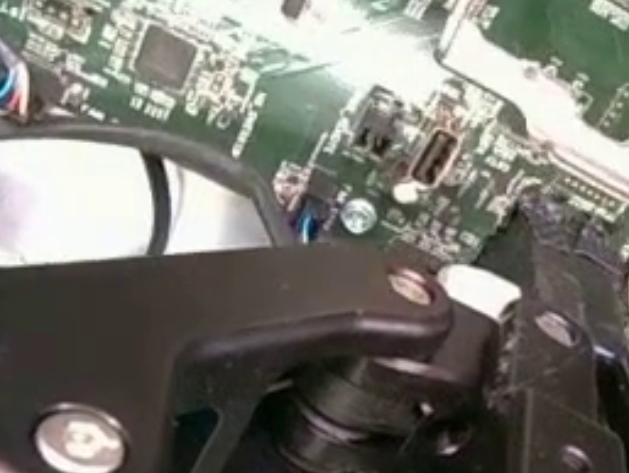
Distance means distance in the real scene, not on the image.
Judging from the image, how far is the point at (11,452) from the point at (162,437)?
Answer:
12 millimetres
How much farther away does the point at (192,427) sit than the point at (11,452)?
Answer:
28 millimetres
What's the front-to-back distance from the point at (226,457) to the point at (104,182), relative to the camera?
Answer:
148 millimetres
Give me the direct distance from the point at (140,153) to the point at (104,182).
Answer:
22 millimetres
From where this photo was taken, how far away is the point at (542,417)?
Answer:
94 millimetres
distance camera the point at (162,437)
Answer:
76 millimetres
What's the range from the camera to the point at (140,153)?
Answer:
230 millimetres
